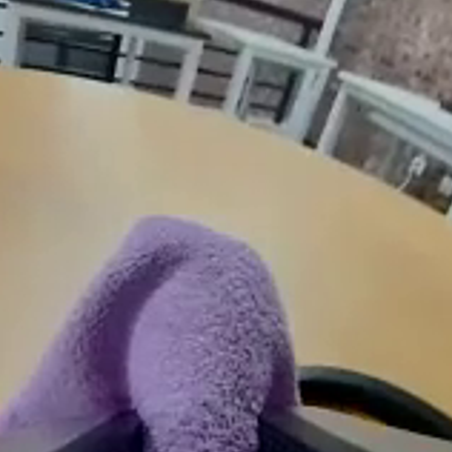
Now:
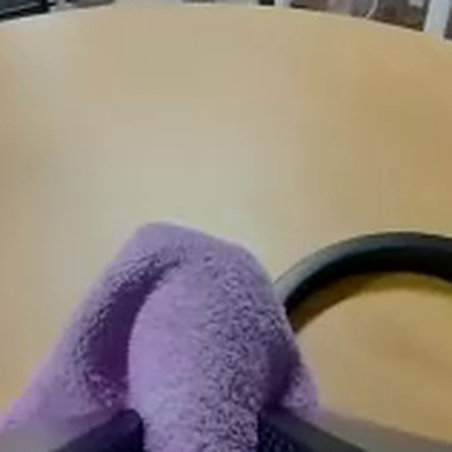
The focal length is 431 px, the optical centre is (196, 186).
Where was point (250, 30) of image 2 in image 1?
[287, 163]
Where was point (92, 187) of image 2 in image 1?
[107, 245]
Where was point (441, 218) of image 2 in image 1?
[412, 378]
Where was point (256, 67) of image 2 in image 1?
[283, 196]
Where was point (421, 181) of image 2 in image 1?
[402, 341]
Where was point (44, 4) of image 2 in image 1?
[110, 77]
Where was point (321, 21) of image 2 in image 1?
[354, 177]
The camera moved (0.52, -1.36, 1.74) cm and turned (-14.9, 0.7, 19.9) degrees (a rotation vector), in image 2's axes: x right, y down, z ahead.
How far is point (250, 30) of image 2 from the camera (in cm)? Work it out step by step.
Match in image 1: (287, 163)
Lens distortion: too large to triangulate
Estimated depth ~ 41.7 cm
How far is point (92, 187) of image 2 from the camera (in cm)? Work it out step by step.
Match in image 1: (107, 245)
Lens distortion: small
Without the rotation = (107, 245) rotated by (14.9, -0.7, -19.9) degrees = (109, 162)
Parallax in y = 162 - 187 = -25 px
Pixels from centre = 162 - 186 = -24 px
Depth = (focal length * move down - pixels from centre * move ahead) / parallax = (431 * (-1.36) - (-24) * 1.74) / (-25) = (-586.16 - (-41.76)) / (-25) = -544.4 / (-25) = 21.8 cm
